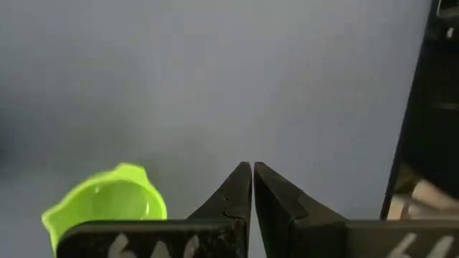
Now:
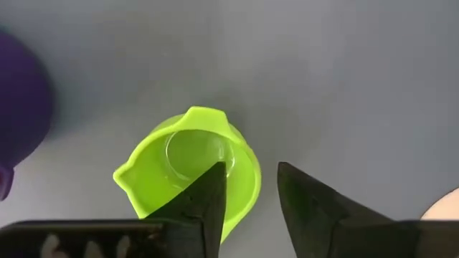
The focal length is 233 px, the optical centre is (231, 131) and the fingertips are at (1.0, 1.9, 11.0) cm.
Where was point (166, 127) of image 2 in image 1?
[101, 176]
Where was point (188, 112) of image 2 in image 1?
[117, 168]
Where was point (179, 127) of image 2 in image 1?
[112, 177]
